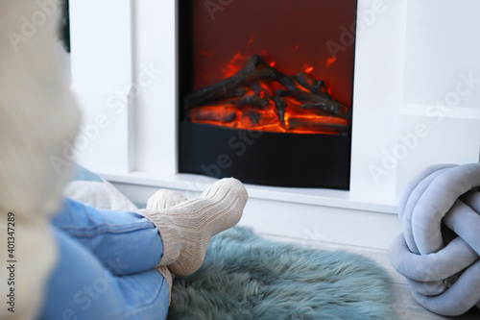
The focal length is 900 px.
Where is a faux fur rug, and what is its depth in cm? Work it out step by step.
Pixel: (279, 283)
Endpoints: (176, 281), (389, 286)
Size in the image = √((389 − 176)² + (286 − 281)²) = 213 px
Actual size ≈ 46.7 cm
Depth = focal length × actual size ÷ size in the image = 900 × 46.7 ÷ 213 = 197.3 cm
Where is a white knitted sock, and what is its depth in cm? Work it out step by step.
Pixel: (196, 224)
Endpoints: (158, 263), (242, 184)
Size in the image = √((242 − 158)² + (263 − 184)²) = 115 px
Actual size ≈ 23.9 cm
Depth = focal length × actual size ÷ size in the image = 900 × 23.9 ÷ 115 = 187.0 cm
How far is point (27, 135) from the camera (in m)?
1.331
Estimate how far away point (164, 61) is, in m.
2.585
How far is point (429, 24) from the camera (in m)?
2.244
